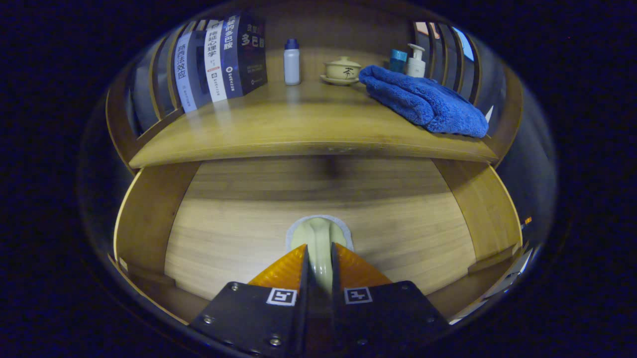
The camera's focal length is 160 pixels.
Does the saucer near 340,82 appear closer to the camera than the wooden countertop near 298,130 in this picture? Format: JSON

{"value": false}

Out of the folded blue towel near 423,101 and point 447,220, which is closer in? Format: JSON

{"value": "folded blue towel near 423,101"}

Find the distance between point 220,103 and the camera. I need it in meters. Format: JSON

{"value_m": 0.207}

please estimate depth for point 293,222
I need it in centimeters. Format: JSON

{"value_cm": 19.7}

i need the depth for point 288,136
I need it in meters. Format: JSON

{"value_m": 0.120}

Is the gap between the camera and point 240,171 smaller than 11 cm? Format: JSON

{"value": false}

